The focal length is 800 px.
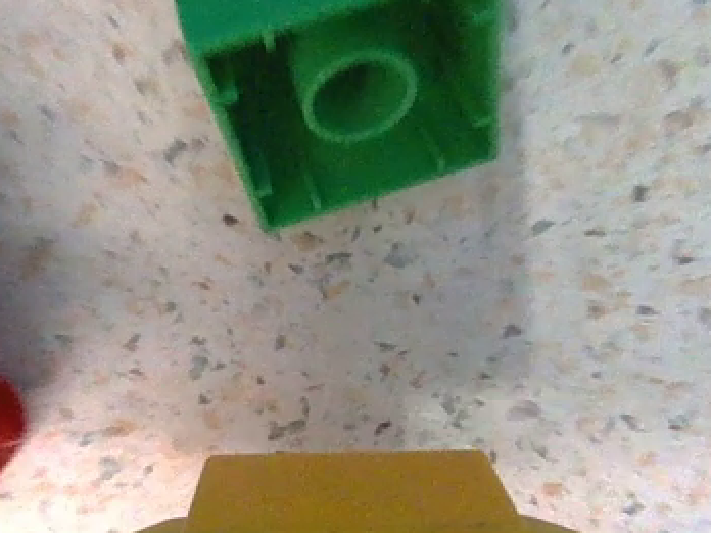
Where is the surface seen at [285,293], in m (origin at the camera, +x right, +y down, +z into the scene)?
(-0.010, 0.004, 0.111)

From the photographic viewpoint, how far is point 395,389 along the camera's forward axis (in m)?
0.115

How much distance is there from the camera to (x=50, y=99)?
0.340ft

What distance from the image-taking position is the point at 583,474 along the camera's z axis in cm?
12.0

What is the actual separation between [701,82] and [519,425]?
0.055 meters

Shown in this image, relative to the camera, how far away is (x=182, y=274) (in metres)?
0.109

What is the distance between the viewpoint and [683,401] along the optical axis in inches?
4.69

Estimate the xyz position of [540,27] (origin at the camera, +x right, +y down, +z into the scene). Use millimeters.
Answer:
(25, -32, 108)

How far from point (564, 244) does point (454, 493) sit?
4.5 cm

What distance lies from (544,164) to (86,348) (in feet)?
0.224

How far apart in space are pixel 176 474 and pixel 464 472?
0.154 ft

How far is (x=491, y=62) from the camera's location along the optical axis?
0.284ft

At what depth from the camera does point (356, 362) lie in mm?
114

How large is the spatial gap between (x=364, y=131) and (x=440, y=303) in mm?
31

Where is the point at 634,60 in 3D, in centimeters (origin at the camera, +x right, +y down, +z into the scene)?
(3.8, -2.8, 11.0)

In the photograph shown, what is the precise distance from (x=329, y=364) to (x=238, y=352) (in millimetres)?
13

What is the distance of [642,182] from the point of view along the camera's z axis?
113 millimetres

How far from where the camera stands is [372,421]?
0.115 meters
